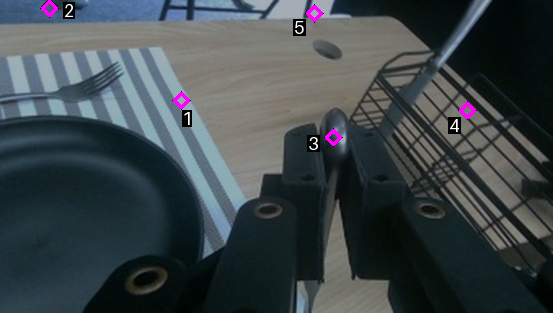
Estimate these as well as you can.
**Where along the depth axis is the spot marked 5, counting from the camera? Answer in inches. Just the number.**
73

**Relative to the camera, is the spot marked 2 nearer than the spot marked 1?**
No.

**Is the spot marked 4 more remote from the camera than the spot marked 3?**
Yes.

